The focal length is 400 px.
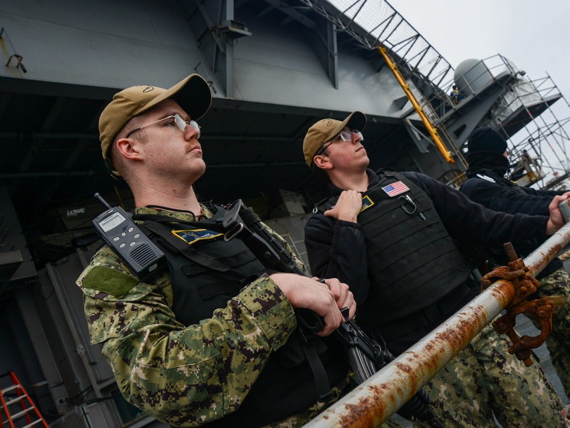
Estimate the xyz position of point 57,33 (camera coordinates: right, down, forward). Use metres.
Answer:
(-2.71, -2.14, 4.89)

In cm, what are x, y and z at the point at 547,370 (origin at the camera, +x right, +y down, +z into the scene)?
(259, 154, 389)

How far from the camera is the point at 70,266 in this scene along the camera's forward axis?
6136mm

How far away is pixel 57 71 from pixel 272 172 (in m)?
6.40

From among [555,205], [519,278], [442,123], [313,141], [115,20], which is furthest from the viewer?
[442,123]

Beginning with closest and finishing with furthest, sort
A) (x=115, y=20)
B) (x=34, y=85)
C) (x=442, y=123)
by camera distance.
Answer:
(x=34, y=85), (x=115, y=20), (x=442, y=123)

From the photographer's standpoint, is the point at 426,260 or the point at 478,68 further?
the point at 478,68

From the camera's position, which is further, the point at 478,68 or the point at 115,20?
the point at 478,68

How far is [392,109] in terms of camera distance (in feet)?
35.3

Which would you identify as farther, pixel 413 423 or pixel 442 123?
pixel 442 123

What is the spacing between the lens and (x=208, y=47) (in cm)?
653

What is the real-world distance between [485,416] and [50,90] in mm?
5073

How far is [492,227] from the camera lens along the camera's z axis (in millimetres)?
2275

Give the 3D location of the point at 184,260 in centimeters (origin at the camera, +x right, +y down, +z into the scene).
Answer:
(-29, 14, 119)

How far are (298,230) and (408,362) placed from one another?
9.09 metres

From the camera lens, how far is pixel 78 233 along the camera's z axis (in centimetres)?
674

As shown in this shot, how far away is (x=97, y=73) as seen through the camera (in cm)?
498

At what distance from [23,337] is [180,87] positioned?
6.91 meters

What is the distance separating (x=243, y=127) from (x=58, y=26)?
12.1 ft

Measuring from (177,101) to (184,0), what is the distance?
6.11 metres

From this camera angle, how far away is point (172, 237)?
122 cm

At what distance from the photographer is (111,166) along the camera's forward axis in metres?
1.72

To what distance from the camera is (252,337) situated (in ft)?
3.29
